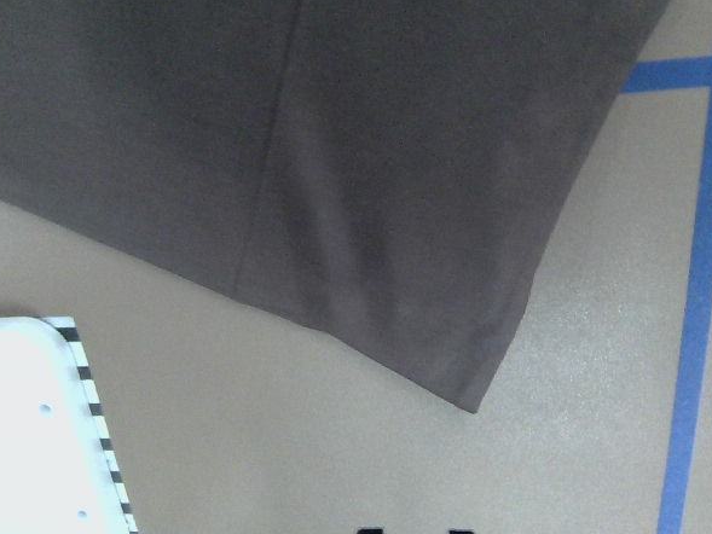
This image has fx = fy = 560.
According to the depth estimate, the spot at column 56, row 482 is 27.9 centimetres from the camera.
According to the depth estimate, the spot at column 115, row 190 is 21.7 centimetres from the camera.
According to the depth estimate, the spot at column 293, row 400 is 24.8 centimetres from the camera.
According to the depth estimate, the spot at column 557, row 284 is 21.5 centimetres from the camera.
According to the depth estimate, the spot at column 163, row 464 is 27.0 centimetres from the camera.
